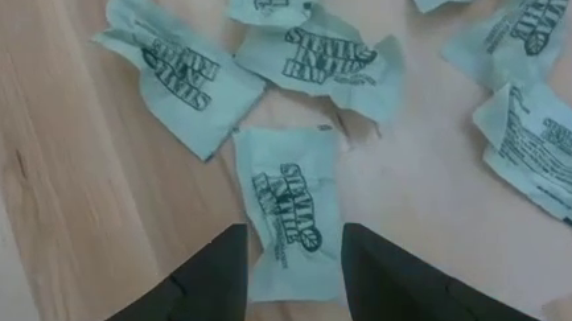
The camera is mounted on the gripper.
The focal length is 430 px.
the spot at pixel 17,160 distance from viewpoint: 0.146 m.
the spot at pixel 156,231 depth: 0.144 m.
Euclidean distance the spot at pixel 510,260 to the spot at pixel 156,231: 0.119 m.
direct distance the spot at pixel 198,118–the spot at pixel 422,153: 0.079 m.
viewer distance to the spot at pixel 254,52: 0.153 m.
